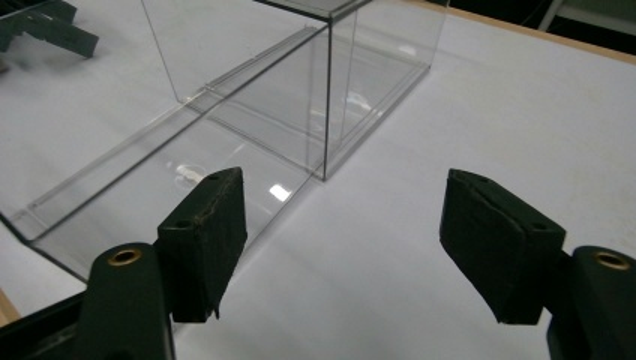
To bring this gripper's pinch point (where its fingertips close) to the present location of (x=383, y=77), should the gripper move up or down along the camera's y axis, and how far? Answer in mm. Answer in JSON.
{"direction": "up", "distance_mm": 78}

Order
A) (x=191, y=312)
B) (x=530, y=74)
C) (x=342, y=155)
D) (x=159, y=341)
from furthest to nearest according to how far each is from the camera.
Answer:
(x=530, y=74), (x=342, y=155), (x=191, y=312), (x=159, y=341)

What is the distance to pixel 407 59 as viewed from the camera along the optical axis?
25.2 centimetres

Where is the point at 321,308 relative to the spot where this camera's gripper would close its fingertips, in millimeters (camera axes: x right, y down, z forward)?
(-7, 61, 58)

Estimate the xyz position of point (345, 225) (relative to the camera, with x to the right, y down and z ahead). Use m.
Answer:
(0.018, 0.029, 0.204)

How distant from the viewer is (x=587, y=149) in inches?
10.06

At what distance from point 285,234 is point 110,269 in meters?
0.141

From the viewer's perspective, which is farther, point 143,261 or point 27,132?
point 27,132

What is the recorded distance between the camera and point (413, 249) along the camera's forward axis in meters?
0.195

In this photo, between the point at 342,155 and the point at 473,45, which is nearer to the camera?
the point at 342,155

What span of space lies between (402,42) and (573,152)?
162 mm

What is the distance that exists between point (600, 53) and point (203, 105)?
430mm

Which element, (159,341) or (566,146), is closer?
(159,341)

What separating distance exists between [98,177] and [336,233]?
0.565 ft

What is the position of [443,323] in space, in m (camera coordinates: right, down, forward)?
(0.065, 0.074, 0.167)

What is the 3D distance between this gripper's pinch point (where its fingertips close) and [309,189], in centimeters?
11.1

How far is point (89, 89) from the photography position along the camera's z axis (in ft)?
0.974

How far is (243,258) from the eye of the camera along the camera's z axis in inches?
7.42

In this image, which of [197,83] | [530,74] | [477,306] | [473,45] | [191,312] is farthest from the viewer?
[473,45]

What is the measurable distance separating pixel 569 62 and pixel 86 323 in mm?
446

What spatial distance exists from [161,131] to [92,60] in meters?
0.150

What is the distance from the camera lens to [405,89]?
28.4 cm

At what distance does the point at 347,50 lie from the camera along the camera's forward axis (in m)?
0.166

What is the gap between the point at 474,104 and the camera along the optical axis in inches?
11.45

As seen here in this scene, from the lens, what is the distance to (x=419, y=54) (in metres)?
0.274

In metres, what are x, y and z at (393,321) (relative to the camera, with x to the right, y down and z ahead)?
(0.039, 0.073, 0.167)

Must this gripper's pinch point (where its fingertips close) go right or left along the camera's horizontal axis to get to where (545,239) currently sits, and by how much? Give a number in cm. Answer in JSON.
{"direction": "right", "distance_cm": 3.7}
